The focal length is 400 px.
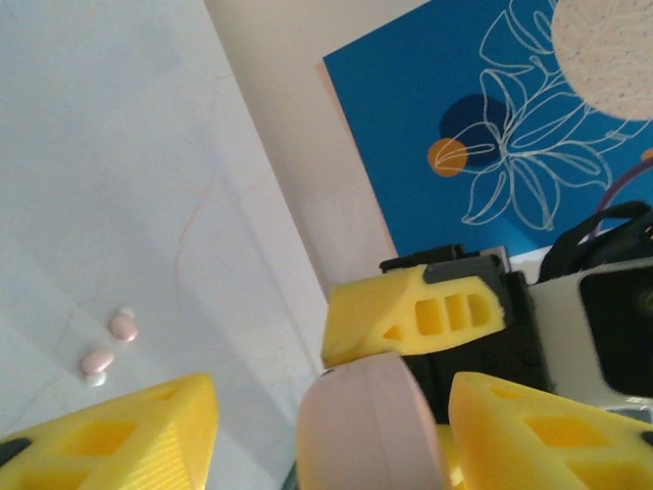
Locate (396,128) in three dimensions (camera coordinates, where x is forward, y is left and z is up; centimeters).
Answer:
(65.8, -11.4, 19.1)

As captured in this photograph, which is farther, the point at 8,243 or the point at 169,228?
the point at 169,228

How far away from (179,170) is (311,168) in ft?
1.016

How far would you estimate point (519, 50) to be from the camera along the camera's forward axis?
581mm

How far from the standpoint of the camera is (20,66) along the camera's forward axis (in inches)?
12.16

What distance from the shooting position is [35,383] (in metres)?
0.250

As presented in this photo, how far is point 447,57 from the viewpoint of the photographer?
611mm

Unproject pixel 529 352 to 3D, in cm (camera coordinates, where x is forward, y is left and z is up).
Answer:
(15.0, -7.6, -4.1)

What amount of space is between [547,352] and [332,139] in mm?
583

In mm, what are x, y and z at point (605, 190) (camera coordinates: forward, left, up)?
(596, -418, 81)

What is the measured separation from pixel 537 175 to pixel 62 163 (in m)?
0.615

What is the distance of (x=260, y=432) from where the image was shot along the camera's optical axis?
0.428 metres

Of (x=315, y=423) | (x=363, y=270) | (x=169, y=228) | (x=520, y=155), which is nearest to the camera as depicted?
(x=315, y=423)

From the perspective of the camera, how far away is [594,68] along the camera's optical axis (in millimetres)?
562

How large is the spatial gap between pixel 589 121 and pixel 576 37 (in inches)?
4.68

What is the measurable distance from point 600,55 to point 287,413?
64.2 cm

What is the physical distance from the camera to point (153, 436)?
0.214 ft

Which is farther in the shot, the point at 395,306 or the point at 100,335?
the point at 100,335

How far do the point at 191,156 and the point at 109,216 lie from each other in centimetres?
15.4

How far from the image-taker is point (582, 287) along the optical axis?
144mm

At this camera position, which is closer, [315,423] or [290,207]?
[315,423]

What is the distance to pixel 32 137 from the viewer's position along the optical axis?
0.299m

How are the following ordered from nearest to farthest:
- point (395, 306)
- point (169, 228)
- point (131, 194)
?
point (395, 306), point (131, 194), point (169, 228)
